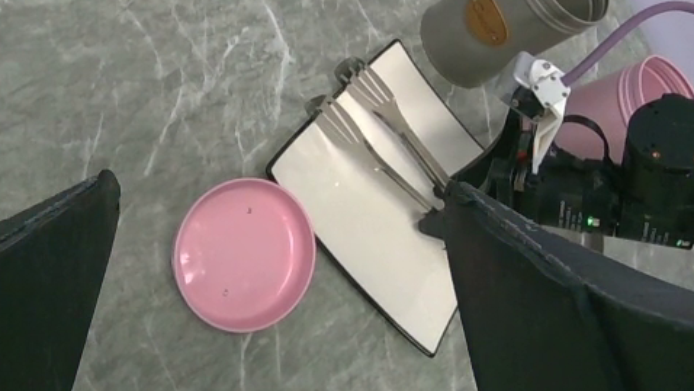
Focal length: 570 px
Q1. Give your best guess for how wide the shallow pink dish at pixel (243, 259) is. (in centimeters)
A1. 10.8 centimeters

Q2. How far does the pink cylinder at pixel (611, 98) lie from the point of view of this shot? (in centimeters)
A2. 53.2 centimeters

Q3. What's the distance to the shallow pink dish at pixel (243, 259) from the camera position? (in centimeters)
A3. 44.0 centimeters

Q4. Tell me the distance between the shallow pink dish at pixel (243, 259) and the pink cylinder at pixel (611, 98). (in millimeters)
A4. 373 millimeters

